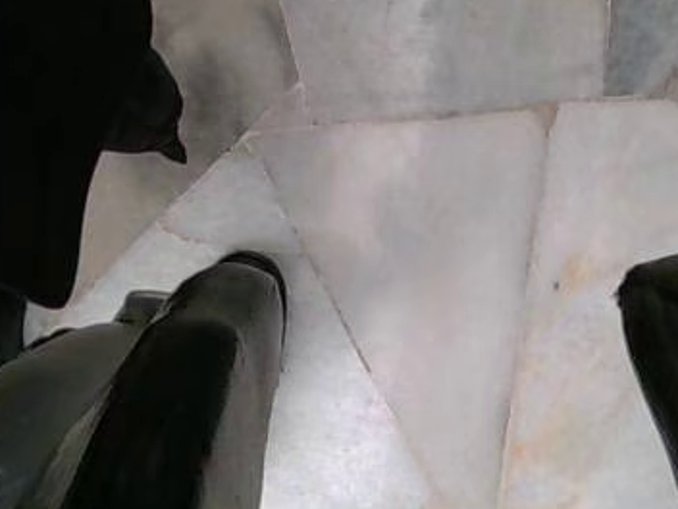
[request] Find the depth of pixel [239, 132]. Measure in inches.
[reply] ~24.6 inches.
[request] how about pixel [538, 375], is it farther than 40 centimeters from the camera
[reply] Yes.
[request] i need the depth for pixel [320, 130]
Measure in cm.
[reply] ~61.9 centimeters.
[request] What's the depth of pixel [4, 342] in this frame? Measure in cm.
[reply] ~56.4 centimeters.
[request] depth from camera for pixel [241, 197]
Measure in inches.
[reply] ~24.7 inches.
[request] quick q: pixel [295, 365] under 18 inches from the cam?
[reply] No.
